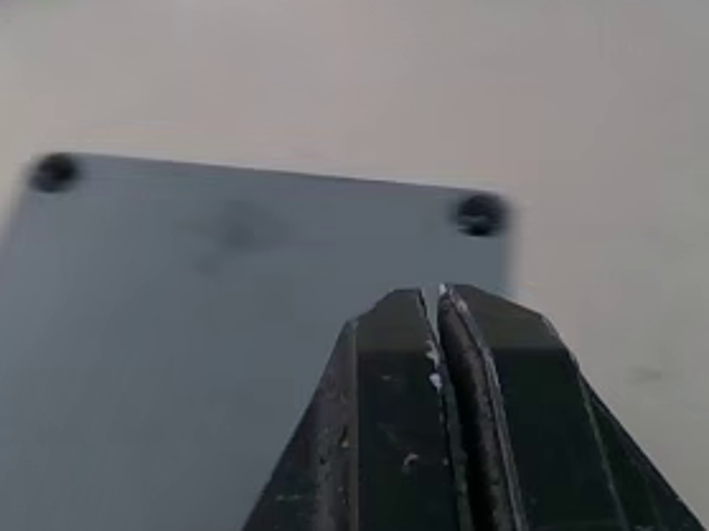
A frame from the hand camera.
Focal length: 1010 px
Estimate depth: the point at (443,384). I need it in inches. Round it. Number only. 3
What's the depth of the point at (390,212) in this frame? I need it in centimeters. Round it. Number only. 14
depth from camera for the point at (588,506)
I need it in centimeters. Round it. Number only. 6
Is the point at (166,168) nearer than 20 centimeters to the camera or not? yes
